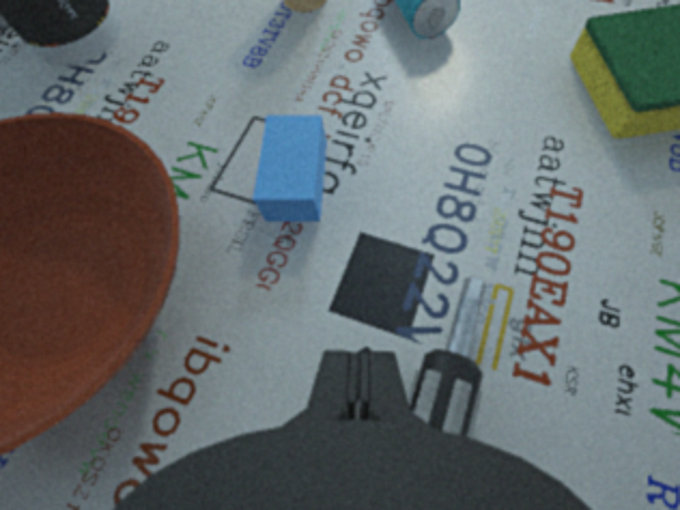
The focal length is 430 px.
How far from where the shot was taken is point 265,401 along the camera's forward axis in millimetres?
189

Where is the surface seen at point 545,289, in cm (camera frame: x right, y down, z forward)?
(9.7, 1.5, 19.5)

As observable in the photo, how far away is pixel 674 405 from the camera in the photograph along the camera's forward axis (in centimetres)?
17.2

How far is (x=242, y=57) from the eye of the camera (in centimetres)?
27.3

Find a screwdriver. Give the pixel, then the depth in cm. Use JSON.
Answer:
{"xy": [450, 373], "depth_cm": 16.2}

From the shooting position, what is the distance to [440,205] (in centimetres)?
21.8

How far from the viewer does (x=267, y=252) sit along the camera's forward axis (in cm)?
21.7

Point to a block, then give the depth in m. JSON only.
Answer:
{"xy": [291, 168], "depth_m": 0.207}

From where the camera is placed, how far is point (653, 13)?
219 mm

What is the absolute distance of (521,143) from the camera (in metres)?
0.228

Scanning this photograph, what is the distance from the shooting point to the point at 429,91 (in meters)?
0.248

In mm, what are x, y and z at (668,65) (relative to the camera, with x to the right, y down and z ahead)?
(170, -99, 205)

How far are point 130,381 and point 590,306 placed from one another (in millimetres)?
210

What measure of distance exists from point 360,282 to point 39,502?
0.514 feet
